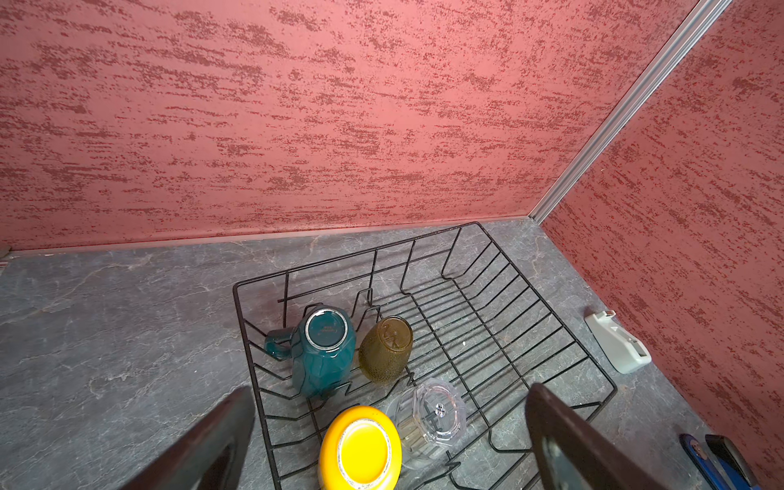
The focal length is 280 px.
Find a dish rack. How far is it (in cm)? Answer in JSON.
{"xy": [494, 341], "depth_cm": 53.7}
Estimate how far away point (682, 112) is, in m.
0.592
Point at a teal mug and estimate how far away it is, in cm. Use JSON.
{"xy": [322, 339], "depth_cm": 30.3}
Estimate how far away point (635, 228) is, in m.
0.683
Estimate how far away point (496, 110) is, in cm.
54.2
